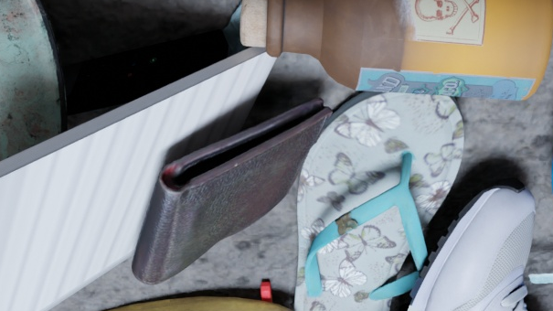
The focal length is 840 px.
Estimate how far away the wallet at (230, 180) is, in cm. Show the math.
Opposite edges: (138, 242), (331, 113)
Physical span ≈ 13.5 cm
Span in the image = √((331 - 138)² + (242 - 113)²) = 232 px
Distance from the camera = focal length · physical span / span in the image = 840 · 13.5 / 232 = 48.9 cm
